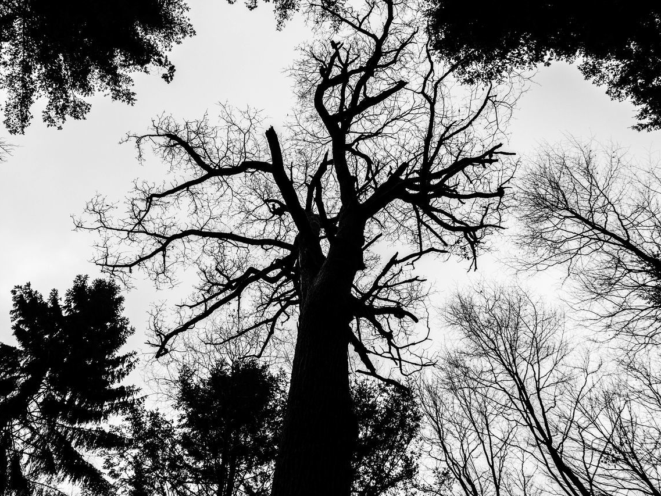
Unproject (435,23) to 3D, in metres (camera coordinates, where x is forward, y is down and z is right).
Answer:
(7.51, -5.31, 2.49)

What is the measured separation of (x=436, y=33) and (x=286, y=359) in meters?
9.03

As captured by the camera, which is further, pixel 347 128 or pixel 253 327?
pixel 347 128

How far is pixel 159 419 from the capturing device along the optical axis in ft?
28.7

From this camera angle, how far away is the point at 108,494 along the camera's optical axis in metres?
9.79

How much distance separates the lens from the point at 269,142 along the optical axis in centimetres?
382

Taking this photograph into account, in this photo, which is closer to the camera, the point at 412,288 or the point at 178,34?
the point at 412,288

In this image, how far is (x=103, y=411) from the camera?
11.3 m

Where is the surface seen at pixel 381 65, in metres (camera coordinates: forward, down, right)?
(6.43, -3.69, 1.02)

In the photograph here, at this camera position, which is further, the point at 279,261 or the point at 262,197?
the point at 262,197

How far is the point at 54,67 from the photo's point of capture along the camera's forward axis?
7607 millimetres

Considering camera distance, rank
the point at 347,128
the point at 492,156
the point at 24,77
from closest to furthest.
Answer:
the point at 492,156 → the point at 347,128 → the point at 24,77

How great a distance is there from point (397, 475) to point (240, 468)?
408 cm

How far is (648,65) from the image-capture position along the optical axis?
22.5 feet

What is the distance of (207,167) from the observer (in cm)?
493

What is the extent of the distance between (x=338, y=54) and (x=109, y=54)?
624cm

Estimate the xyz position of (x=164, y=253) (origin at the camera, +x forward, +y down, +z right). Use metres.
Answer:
(5.42, 0.10, -2.85)

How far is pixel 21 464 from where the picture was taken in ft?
31.7

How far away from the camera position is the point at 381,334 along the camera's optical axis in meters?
4.54

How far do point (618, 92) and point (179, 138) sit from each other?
383 inches

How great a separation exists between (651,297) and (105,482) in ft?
52.4

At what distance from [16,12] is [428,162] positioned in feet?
31.6

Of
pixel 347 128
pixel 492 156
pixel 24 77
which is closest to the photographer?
pixel 492 156
